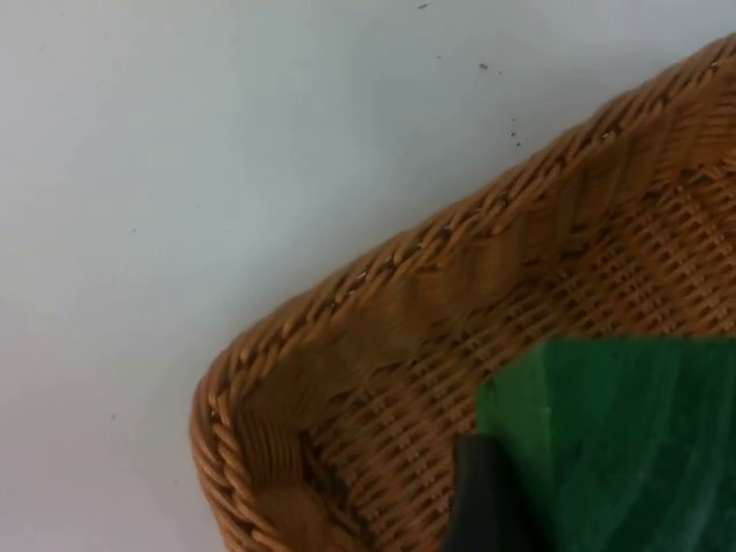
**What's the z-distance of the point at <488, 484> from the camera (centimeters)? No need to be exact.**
About 10cm

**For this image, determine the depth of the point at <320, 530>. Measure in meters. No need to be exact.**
About 0.24m

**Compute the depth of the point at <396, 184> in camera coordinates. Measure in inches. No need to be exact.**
About 12in

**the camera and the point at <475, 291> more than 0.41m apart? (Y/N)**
N

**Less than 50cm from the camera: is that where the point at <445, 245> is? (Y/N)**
Y

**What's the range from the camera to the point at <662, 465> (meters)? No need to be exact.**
About 0.08m

